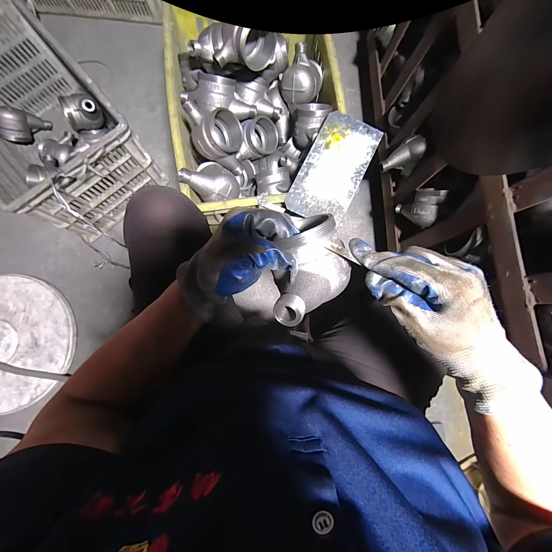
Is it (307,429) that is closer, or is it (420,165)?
(307,429)

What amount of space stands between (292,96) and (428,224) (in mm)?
420

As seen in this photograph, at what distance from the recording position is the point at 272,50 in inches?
19.47

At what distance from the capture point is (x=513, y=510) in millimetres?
238

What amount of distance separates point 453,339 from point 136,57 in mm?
1211

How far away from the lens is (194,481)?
0.464 feet

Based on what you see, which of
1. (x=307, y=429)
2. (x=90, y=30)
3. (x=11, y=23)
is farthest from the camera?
(x=90, y=30)

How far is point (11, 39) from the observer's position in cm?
64.7

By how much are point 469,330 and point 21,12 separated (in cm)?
107.7

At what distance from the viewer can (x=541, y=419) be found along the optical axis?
214 mm

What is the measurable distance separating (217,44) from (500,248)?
61.5 cm

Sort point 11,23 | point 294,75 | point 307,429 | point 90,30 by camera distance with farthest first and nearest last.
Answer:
point 90,30 > point 11,23 > point 294,75 > point 307,429

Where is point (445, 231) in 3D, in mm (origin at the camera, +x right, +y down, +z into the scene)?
(341, -90, 516)

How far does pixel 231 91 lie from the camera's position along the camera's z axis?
1.743 ft

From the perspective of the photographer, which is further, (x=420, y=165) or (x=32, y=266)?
(x=32, y=266)

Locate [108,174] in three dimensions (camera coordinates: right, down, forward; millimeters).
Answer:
(-418, -254, 638)

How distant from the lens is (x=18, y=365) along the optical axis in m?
0.707

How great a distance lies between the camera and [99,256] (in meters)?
0.787

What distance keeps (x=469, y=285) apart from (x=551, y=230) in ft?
0.947

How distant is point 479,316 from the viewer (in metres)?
0.188

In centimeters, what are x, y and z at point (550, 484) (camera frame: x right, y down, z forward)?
(22.8, 17.3, 21.3)

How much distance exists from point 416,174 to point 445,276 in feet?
1.607
